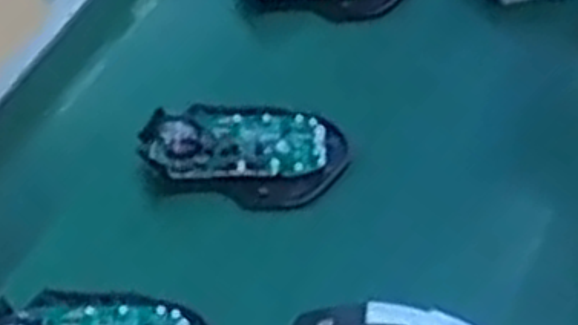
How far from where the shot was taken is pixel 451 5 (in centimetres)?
75.9

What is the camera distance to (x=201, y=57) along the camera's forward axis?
820mm

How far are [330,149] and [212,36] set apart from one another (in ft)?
0.535

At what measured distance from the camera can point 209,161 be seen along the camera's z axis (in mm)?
671

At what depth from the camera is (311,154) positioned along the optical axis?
675 mm

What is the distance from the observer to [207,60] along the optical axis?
0.819m

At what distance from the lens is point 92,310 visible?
608 millimetres

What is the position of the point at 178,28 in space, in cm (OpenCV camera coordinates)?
(-7.5, -9.1, 80.7)

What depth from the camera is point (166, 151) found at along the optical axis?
0.670 metres

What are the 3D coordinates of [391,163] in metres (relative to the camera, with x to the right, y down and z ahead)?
(0.070, 0.001, 0.817)

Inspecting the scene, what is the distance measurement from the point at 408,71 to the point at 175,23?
0.525 ft

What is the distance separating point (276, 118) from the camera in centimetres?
69.4

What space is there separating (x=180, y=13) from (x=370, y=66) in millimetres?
132

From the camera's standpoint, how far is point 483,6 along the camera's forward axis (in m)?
0.756

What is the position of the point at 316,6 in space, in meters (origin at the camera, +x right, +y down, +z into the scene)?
(0.017, -0.099, 0.763)
